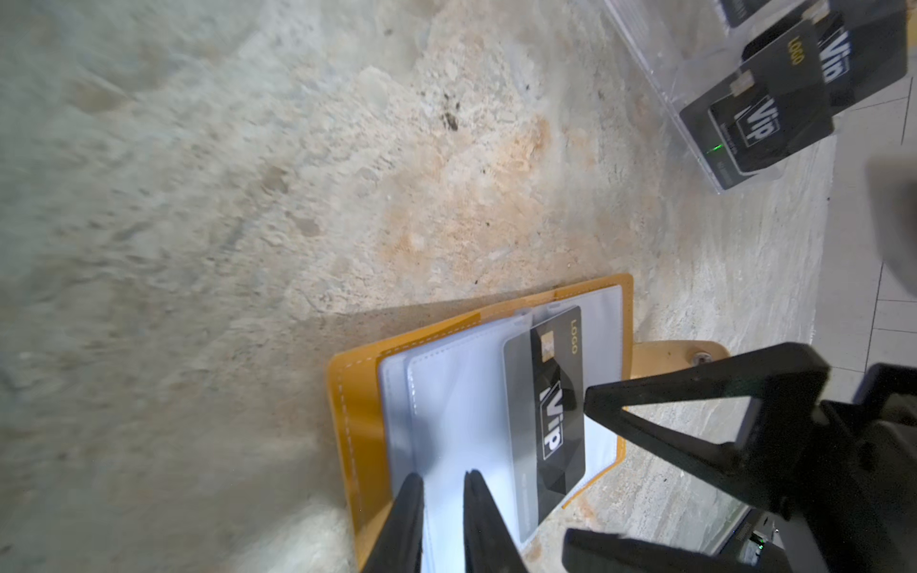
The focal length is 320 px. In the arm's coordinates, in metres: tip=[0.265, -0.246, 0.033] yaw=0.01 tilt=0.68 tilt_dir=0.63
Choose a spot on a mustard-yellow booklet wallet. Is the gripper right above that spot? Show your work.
Mustard-yellow booklet wallet: at (357, 421)
Going straight down, the gripper lands at: (426, 463)
Offset right in the picture ~ -0.022 m
Offset up in the picture ~ 0.017 m
Picture right, in the arm's axes = (cos(yaw), sin(yaw)) = (cos(0.01), sin(0.01)) = (1.000, 0.010)
Picture up, in the arm's axes = (-sin(yaw), cos(yaw)) = (-0.010, 1.000)
Move = offset right * picture right + offset up * picture up = -0.022 * (1.000, 0.010) + 0.017 * (-0.010, 1.000) = (-0.022, 0.017) m
Goal = tip + move = (0.265, -0.246) + (-0.022, 0.017) = (0.243, -0.229) m
Distance to move = sqrt((-0.022)**2 + 0.017**2) = 0.028 m
Lined up (within 0.02 m)? 0.028 >= 0.02, so no
